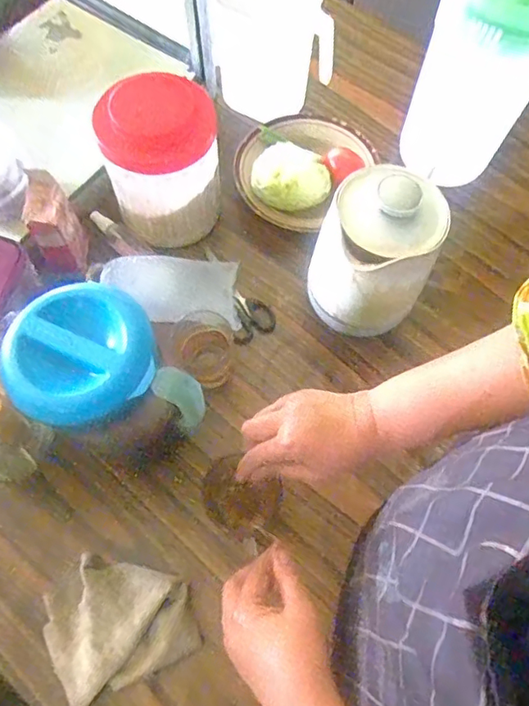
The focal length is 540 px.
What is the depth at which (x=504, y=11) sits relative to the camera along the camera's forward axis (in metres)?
0.58

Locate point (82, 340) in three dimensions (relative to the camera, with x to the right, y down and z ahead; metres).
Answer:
(-0.151, -0.011, 0.443)

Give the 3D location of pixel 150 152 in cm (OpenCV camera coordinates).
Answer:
(-12.9, -22.7, 60.6)

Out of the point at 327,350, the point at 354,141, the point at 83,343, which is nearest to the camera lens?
the point at 83,343

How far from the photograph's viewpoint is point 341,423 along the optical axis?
435 mm

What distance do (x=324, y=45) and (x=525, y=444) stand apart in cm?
63.6

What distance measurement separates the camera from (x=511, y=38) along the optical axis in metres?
0.60

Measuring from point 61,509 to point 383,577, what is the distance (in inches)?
16.27

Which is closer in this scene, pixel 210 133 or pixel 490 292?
pixel 210 133

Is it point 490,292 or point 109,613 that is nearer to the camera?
point 109,613

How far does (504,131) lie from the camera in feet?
2.36

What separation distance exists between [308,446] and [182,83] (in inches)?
17.83

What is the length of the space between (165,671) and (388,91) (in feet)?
2.89

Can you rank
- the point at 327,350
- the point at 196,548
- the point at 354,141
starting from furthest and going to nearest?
1. the point at 354,141
2. the point at 327,350
3. the point at 196,548

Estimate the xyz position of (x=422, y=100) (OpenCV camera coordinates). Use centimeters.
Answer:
(21.9, -34.9, 73.8)

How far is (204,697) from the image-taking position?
53.4cm

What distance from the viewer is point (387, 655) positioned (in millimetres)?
300

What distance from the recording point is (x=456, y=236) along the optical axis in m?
0.76

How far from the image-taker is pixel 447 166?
0.80 meters

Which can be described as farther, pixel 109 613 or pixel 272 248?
pixel 272 248

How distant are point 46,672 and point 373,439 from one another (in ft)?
1.35

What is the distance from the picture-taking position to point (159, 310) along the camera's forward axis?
26.49 inches

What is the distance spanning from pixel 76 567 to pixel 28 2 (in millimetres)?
633
